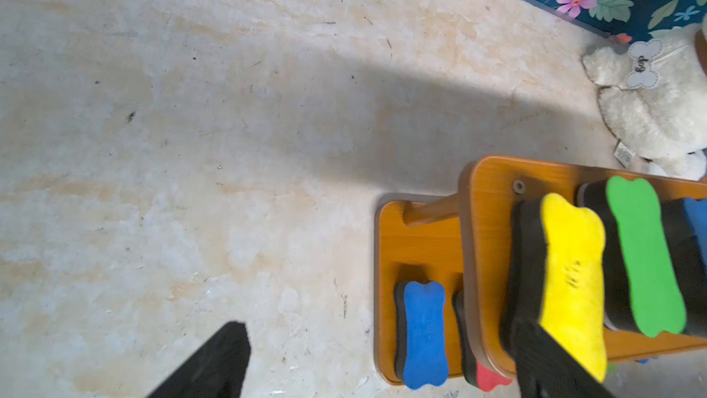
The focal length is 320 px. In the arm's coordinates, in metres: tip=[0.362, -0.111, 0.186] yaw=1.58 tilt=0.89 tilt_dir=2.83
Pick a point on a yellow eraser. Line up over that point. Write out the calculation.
Yellow eraser: pixel (571, 279)
Spot straight below the gripper: (305, 305)
Gap right in the image ≈ 0.088 m
Gap up in the image ≈ 0.015 m
Image right, in the arm's axes = (cos(yaw), sin(yaw)) = (cos(1.58), sin(1.58)) = (-0.009, 1.000)
Image up, in the arm's axes = (-sin(yaw), cos(yaw)) = (-1.000, -0.009)
Move = gap right × image right + gap up × image up = 0.088 × (-0.009, 1.000) + 0.015 × (-1.000, -0.009) = (-0.016, 0.088) m
Target = tip + move = (0.362, -0.111) + (-0.016, 0.088) = (0.346, -0.023) m
Distance to move = √((-0.016)² + 0.088²) = 0.089 m
Lined up to begin with (within 0.02 m)? 0.089 ≥ 0.02, so no
